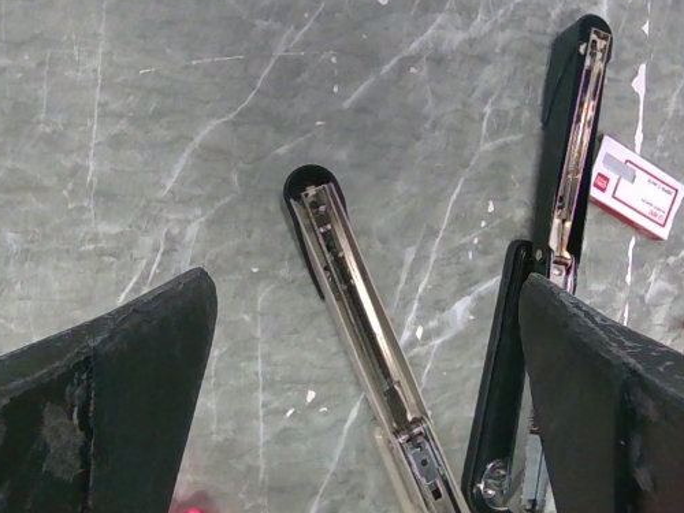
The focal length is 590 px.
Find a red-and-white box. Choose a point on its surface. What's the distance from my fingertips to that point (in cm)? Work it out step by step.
Where the fingertips would meet: pixel (365, 279), depth ≈ 14.9 cm
Red-and-white box: pixel (635, 192), depth ≈ 36.1 cm
Ahead = object depth − fingertip depth = 36.1 − 14.9 = 21.2 cm
Right of the fingertips ≈ 15.7 cm
Down from the fingertips ≈ -2.8 cm
Total distance = √(ahead² + right² + down²) = √(21.2² + 15.7² + (-2.8)²) = 26.5 cm
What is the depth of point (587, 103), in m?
0.333
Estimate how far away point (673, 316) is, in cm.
37.8
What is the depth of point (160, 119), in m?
0.291
